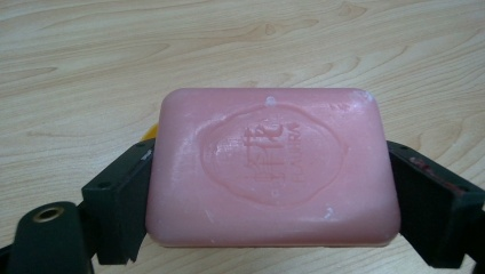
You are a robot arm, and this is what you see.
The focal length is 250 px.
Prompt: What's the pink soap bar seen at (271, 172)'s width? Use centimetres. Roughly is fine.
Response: Roughly 5 cm.

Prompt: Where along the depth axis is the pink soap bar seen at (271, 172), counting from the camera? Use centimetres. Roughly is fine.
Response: Roughly 8 cm.

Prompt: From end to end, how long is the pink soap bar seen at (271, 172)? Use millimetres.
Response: Roughly 76 mm.

